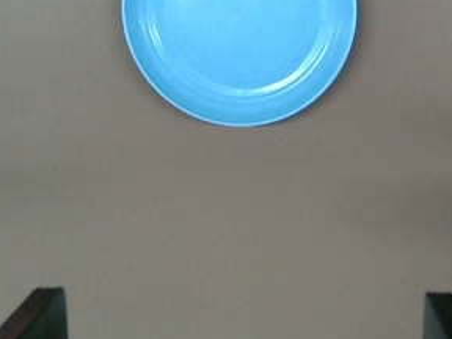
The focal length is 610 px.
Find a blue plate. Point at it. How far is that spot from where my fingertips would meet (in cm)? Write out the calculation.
Where the fingertips would meet: pixel (251, 306), depth ~ 16.4 cm
Blue plate: pixel (239, 8), depth ~ 52.9 cm
Ahead = object depth - fingertip depth = 52.9 - 16.4 = 36.5 cm
Right of the fingertips ~ -3.4 cm
Down from the fingertips ~ -12.7 cm
Total distance = sqrt(ahead**2 + right**2 + down**2) = sqrt(36.5**2 + (-3.4)**2 + (-12.7)**2) = 38.8 cm
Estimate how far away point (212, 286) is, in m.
0.578
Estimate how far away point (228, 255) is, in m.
0.572
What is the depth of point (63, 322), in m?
0.149
